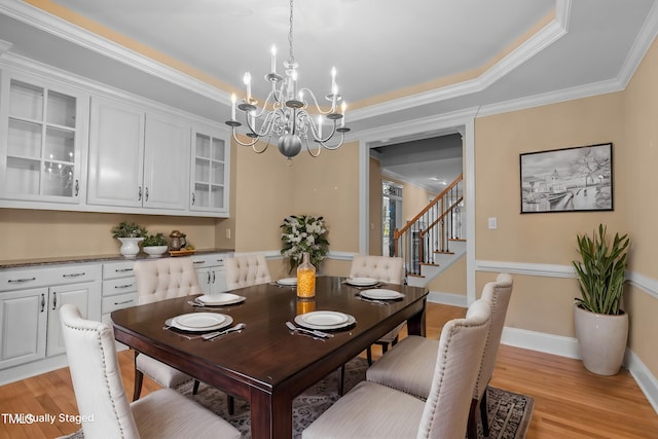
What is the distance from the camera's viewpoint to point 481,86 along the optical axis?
9.90 ft

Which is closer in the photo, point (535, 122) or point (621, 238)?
point (621, 238)

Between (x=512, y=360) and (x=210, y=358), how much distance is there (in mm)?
2816

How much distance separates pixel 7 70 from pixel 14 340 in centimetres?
207

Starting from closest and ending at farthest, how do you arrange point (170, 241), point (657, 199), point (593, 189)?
1. point (657, 199)
2. point (593, 189)
3. point (170, 241)

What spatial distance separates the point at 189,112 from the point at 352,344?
338cm

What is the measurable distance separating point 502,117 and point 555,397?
2593 millimetres

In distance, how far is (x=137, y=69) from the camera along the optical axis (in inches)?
104

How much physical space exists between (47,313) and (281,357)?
8.45 feet

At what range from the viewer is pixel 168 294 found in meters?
2.18

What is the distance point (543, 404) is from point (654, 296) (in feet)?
3.37

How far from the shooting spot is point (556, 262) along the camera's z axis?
3035mm

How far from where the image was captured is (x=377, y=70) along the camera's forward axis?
3055 millimetres

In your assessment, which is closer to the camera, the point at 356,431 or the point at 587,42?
the point at 356,431

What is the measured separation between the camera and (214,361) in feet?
3.53

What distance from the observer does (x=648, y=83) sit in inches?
87.4

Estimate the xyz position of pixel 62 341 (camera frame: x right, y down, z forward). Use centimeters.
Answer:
(-223, 102, 266)

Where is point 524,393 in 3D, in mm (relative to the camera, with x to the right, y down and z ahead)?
(1400, 1242, 2279)

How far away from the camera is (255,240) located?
4.40 m

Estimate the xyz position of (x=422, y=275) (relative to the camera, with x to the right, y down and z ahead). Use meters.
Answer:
(1.63, 0.97, 5.57)

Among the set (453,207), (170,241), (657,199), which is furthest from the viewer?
(453,207)

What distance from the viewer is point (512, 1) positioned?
83.3 inches
